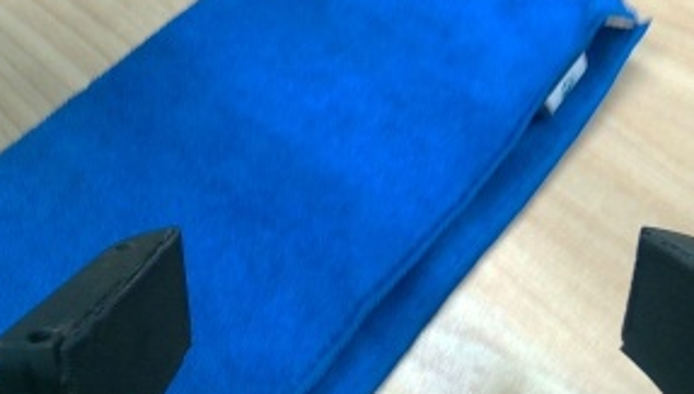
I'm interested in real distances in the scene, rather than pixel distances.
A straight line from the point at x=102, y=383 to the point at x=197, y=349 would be 9.3 cm long.
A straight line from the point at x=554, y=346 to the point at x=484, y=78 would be 9.9 cm long.
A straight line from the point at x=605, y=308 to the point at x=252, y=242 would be 11.2 cm long.
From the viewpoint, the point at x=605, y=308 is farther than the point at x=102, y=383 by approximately 8.6 cm.
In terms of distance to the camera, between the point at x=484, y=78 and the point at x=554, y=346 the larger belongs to the point at x=484, y=78.
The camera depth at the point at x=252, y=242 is 17.2 cm.
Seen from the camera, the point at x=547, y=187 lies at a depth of 17.5 cm.
